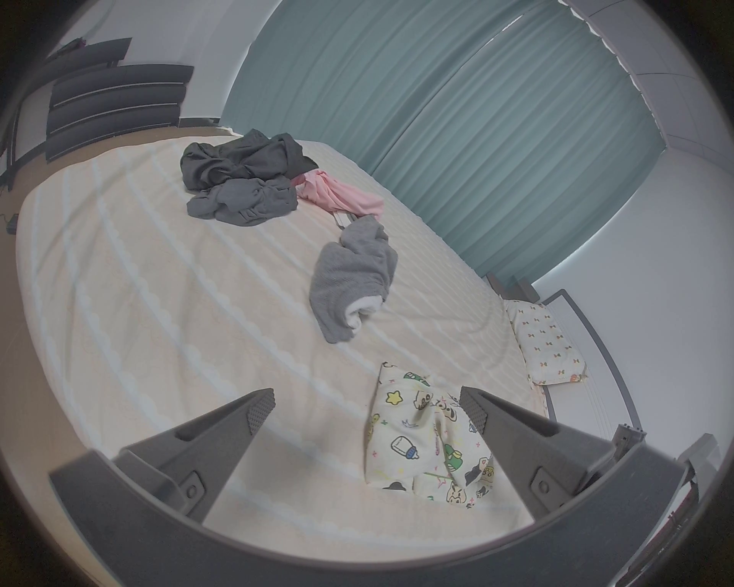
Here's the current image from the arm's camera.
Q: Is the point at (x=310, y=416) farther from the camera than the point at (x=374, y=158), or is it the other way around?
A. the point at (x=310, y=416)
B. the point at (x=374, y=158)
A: B.
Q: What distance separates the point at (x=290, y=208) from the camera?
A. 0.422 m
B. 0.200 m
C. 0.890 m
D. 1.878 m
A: A.
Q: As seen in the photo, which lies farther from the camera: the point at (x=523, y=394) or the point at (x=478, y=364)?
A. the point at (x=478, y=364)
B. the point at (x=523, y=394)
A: B.
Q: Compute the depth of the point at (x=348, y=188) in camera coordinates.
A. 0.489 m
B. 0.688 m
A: A.
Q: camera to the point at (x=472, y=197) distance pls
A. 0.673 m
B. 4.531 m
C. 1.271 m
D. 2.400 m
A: C.
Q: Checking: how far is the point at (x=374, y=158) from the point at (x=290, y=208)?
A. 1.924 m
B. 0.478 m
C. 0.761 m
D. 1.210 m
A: D.
